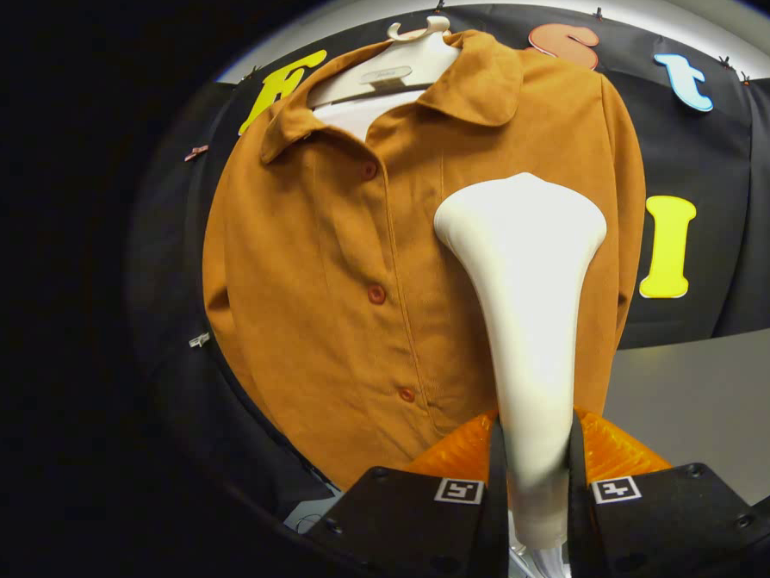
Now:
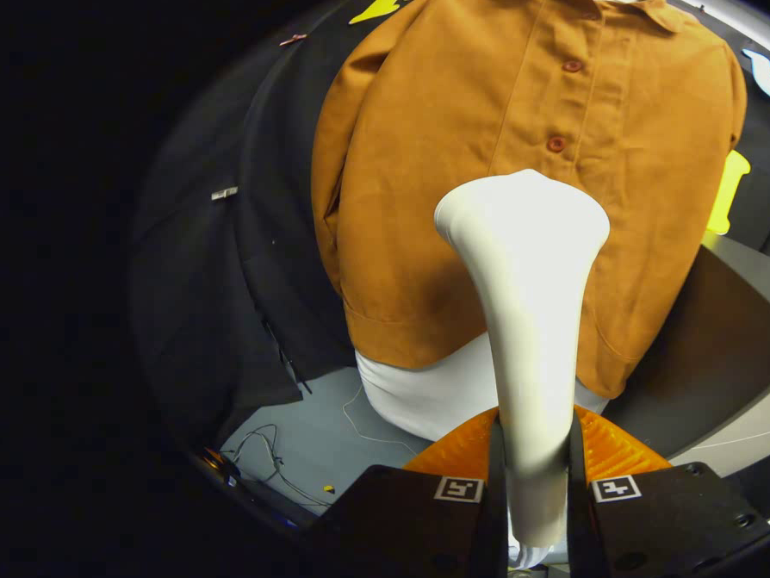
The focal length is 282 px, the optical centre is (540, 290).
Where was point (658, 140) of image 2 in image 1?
hidden
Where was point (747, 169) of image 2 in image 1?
[692, 211]
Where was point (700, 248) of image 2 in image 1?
hidden
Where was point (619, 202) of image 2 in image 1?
hidden
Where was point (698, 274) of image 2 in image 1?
hidden
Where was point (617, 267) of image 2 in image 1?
hidden
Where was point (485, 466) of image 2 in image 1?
on the gripper
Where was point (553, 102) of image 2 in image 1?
[376, 343]
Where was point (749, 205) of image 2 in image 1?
[705, 250]
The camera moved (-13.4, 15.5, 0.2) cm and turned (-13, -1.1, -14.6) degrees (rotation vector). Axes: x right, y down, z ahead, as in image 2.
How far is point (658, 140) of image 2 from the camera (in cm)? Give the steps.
In image 1: hidden, so can't triangulate
Depth ≈ 20.6 cm
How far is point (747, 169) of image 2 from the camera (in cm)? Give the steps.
In image 1: (692, 211)
Lens distortion: too large to triangulate
Depth ≈ 60.8 cm
